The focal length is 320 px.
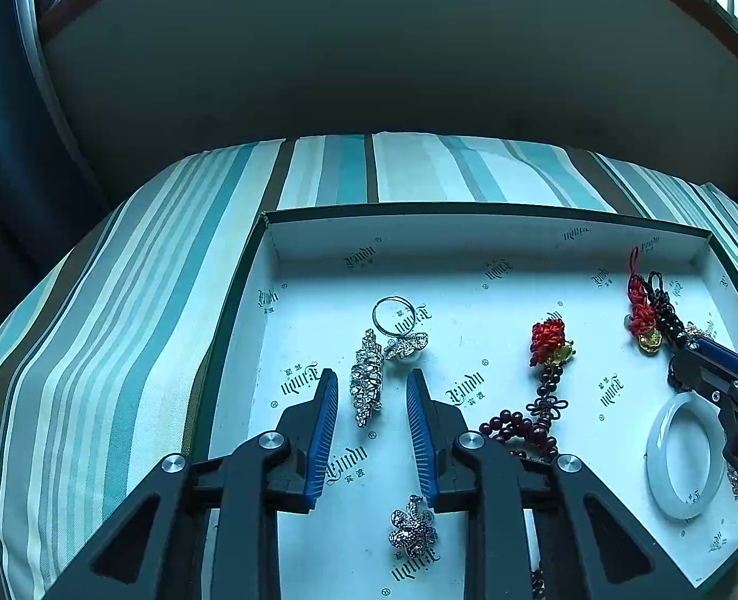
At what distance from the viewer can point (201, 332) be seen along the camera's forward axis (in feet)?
0.557

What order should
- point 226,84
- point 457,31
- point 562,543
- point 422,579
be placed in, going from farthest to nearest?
point 226,84 → point 457,31 → point 422,579 → point 562,543

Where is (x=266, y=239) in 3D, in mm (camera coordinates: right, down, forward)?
(-53, -31, 160)

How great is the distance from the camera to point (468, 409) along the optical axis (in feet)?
0.414

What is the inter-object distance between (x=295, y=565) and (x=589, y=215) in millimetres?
224

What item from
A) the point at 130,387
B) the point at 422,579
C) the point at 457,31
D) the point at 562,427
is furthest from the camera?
the point at 457,31

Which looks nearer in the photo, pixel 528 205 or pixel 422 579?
pixel 422 579

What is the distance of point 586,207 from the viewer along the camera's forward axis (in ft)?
0.704

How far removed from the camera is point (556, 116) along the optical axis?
465mm

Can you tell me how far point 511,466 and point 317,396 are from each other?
2.46 inches

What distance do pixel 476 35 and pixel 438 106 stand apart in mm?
152

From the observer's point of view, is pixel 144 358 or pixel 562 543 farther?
pixel 144 358

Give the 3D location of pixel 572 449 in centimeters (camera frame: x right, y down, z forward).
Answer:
(8.8, 6.4, 11.0)

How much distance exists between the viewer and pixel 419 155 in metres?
0.264

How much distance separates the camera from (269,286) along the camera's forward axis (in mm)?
165

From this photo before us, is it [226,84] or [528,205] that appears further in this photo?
[226,84]

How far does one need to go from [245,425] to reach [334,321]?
6.5 cm

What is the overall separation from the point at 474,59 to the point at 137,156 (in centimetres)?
67.3

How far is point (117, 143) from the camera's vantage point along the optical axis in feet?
1.536

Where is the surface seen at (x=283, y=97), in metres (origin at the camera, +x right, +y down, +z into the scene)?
(-0.145, -0.342, 0.460)

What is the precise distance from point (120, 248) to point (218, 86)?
1.206 ft

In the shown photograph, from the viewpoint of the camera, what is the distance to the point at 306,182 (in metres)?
0.264

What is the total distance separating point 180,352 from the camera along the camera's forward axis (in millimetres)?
159
